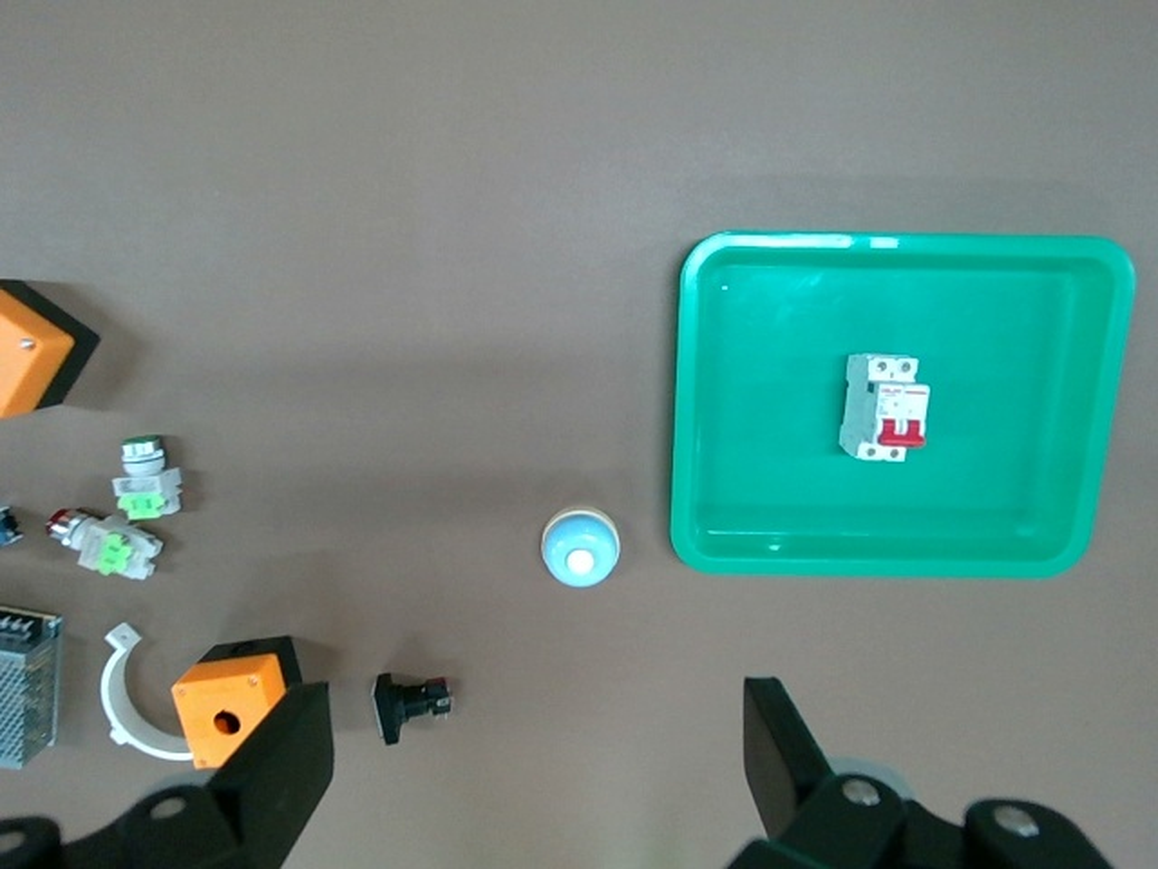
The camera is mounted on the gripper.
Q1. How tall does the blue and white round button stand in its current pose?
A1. approx. 0.039 metres

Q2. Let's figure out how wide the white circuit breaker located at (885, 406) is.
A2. approx. 0.059 metres

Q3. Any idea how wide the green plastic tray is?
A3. approx. 0.335 metres

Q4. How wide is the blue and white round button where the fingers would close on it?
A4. approx. 0.062 metres

